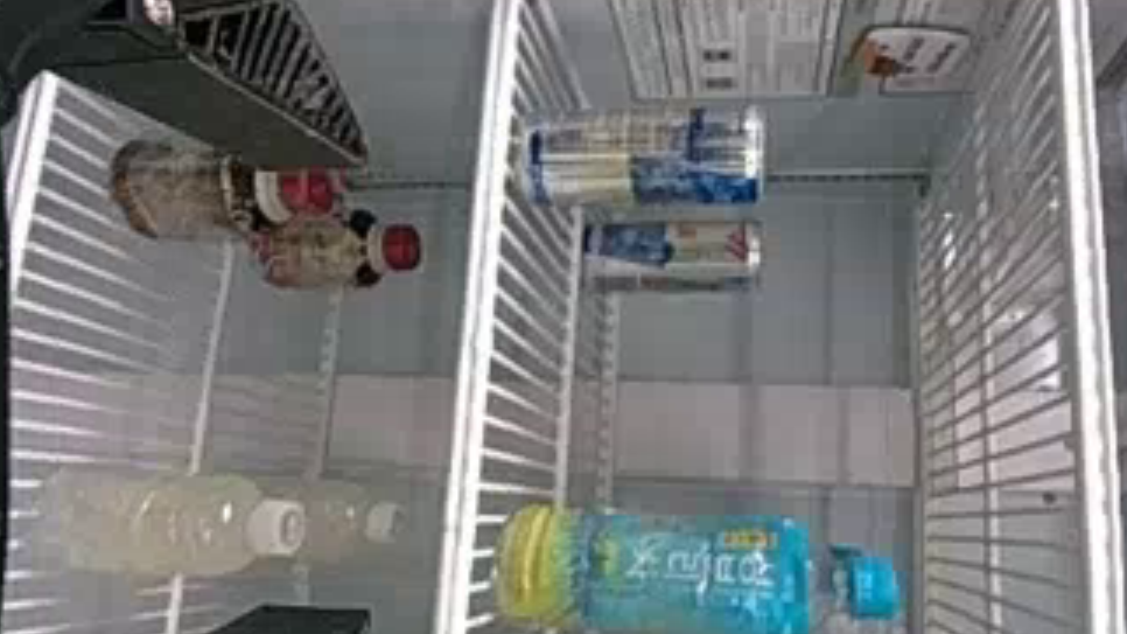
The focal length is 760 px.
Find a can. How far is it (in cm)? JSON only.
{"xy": [642, 257], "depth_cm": 55.0}
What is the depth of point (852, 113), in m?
0.584
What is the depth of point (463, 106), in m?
0.598
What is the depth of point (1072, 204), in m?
0.336
